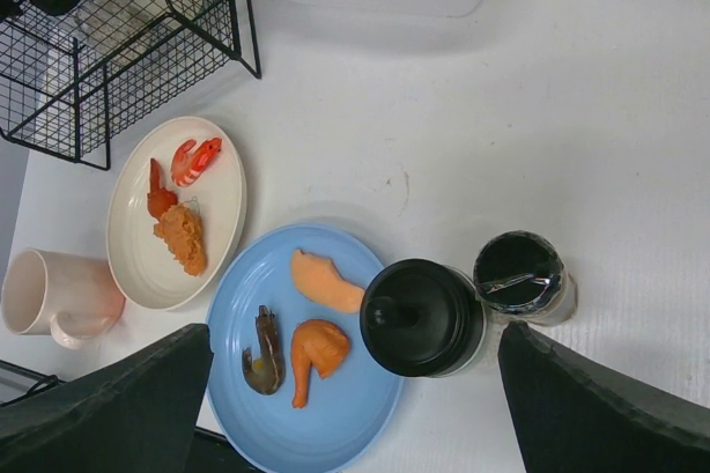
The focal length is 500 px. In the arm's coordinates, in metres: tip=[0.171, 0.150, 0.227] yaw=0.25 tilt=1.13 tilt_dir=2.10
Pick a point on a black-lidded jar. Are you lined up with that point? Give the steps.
Black-lidded jar: at (421, 315)
Where the gripper would land, going straight down: (480, 343)
Gap right in the picture ≈ -0.024 m
Gap up in the picture ≈ 0.014 m
Picture right, in the arm's axes = (cos(yaw), sin(yaw)) = (cos(0.25), sin(0.25)) = (0.969, 0.247)
Picture up, in the arm's axes = (-sin(yaw), cos(yaw)) = (-0.247, 0.969)
Move = gap right × picture right + gap up × picture up = -0.024 × (0.969, 0.247) + 0.014 × (-0.247, 0.969) = (-0.027, 0.008) m
Goal = tip + move = (0.171, 0.150) + (-0.027, 0.008) = (0.144, 0.158) m
Distance to move = √((-0.027)² + 0.008²) = 0.028 m
Lined up (within 0.02 m)? 0.028 ≥ 0.02, so no
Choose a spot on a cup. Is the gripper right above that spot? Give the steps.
Cup: at (60, 294)
Where the gripper would land, going straight down: (480, 343)
Gap right in the picture ≈ -0.421 m
Gap up in the picture ≈ 0.058 m
Picture right, in the arm's axes = (cos(yaw), sin(yaw)) = (cos(0.25), sin(0.25)) = (0.969, 0.247)
Picture up, in the arm's axes = (-sin(yaw), cos(yaw)) = (-0.247, 0.969)
Move = gap right × picture right + gap up × picture up = -0.421 × (0.969, 0.247) + 0.058 × (-0.247, 0.969) = (-0.422, -0.048) m
Goal = tip + move = (0.171, 0.150) + (-0.422, -0.048) = (-0.251, 0.102) m
Distance to move = √((-0.422)² + (-0.048)²) = 0.425 m
Lined up (within 0.02 m)? 0.425 ≥ 0.02, so no
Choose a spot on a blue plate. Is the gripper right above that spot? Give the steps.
Blue plate: at (305, 442)
Where the gripper would land, going straight down: (480, 343)
Gap right in the picture ≈ -0.173 m
Gap up in the picture ≈ -0.072 m
Picture right, in the arm's axes = (cos(yaw), sin(yaw)) = (cos(0.25), sin(0.25)) = (0.969, 0.247)
Picture up, in the arm's axes = (-sin(yaw), cos(yaw)) = (-0.247, 0.969)
Move = gap right × picture right + gap up × picture up = -0.173 × (0.969, 0.247) + (-0.072) × (-0.247, 0.969) = (-0.150, -0.112) m
Goal = tip + move = (0.171, 0.150) + (-0.150, -0.112) = (0.021, 0.038) m
Distance to move = √((-0.150)² + (-0.112)²) = 0.187 m
Lined up (within 0.02 m)? 0.187 ≥ 0.02, so no
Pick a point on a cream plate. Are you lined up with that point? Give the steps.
Cream plate: at (155, 285)
Where the gripper would land, going straight down: (480, 343)
Gap right in the picture ≈ -0.369 m
Gap up in the picture ≈ 0.071 m
Picture right, in the arm's axes = (cos(yaw), sin(yaw)) = (cos(0.25), sin(0.25)) = (0.969, 0.247)
Picture up, in the arm's axes = (-sin(yaw), cos(yaw)) = (-0.247, 0.969)
Move = gap right × picture right + gap up × picture up = -0.369 × (0.969, 0.247) + 0.071 × (-0.247, 0.969) = (-0.375, -0.022) m
Goal = tip + move = (0.171, 0.150) + (-0.375, -0.022) = (-0.204, 0.128) m
Distance to move = √((-0.375)² + (-0.022)²) = 0.376 m
Lined up (within 0.02 m)? 0.376 ≥ 0.02, so no
